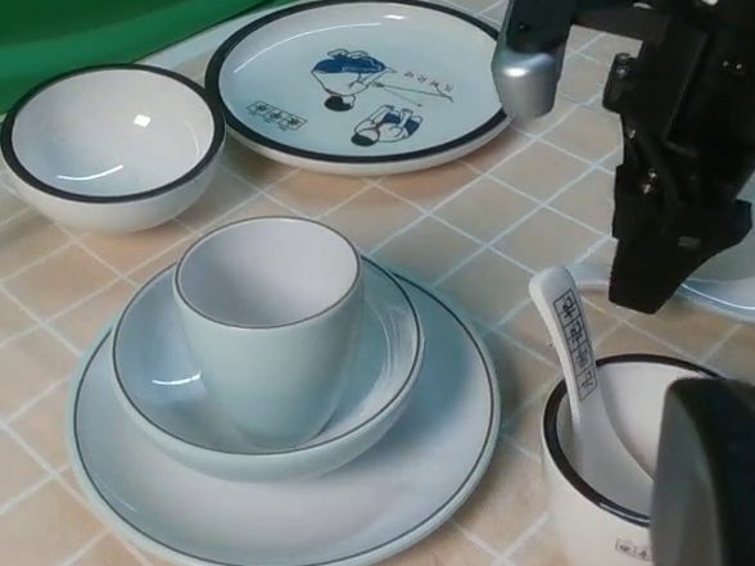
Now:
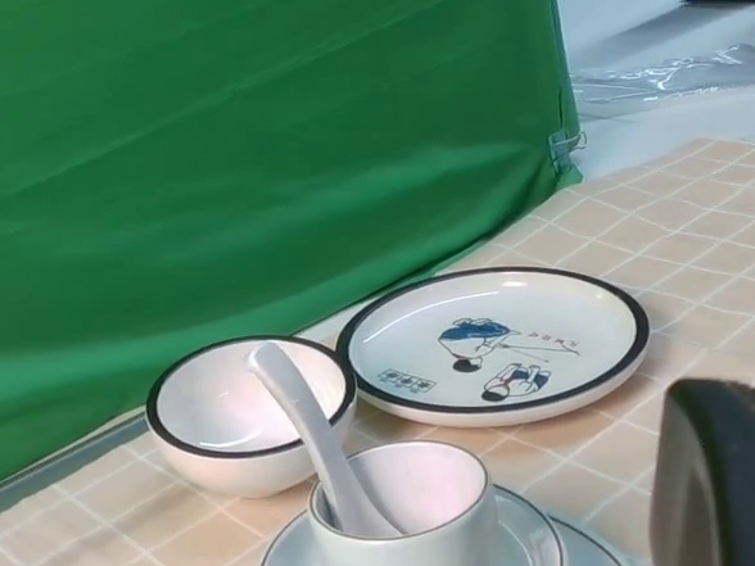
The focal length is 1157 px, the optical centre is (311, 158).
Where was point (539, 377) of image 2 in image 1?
[411, 123]
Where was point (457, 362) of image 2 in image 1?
[329, 99]
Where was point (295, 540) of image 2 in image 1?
[154, 299]
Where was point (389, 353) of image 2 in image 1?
[260, 83]
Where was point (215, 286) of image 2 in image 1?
out of view
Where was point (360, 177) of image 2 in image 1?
out of view
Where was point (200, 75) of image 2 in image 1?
out of view
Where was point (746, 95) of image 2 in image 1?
out of view
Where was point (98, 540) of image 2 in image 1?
out of view
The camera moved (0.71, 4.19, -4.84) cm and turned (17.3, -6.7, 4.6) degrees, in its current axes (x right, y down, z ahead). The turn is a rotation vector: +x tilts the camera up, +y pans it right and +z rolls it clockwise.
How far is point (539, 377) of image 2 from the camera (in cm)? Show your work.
Same point in image 1: (411, 123)
Lens distortion: small
Without the rotation = (411, 123) rotated by (-17.3, 6.7, -4.6) degrees = (568, 469)
Disparity in y = 469 − 377 = 92 px
Pixels from centre = 469 − 158 = 311 px
Depth = (focal length × move down − pixels from centre × move ahead) ÷ disparity = (1157 × 4.19 − 311 × (-4.84)) ÷ 92 = (4847.83 − (-1505.24)) ÷ 92 = 6353.07 ÷ 92 = 69.1 cm
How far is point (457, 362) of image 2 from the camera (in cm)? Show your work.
Same point in image 1: (329, 99)
Lens distortion: small
Without the rotation = (329, 99) rotated by (-17.3, 6.7, -4.6) degrees = (478, 449)
Disparity in y = 449 − 362 = 87 px
Pixels from centre = 449 − 158 = 291 px
Depth = (focal length × move down − pixels from centre × move ahead) ÷ disparity = (1157 × 4.19 − 291 × (-4.84)) ÷ 87 = (4847.83 − (-1408.44)) ÷ 87 = 6256.27 ÷ 87 = 71.9 cm
